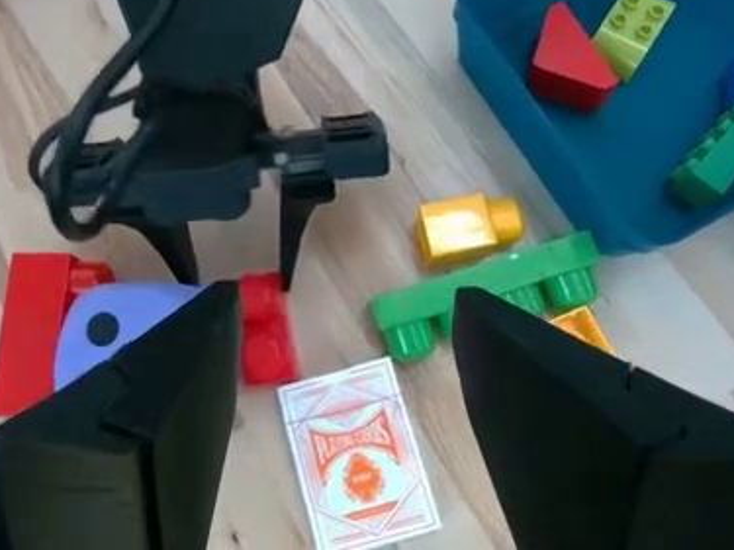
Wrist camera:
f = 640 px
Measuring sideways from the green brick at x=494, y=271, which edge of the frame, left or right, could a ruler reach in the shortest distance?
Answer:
Right
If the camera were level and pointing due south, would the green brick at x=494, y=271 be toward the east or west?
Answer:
West
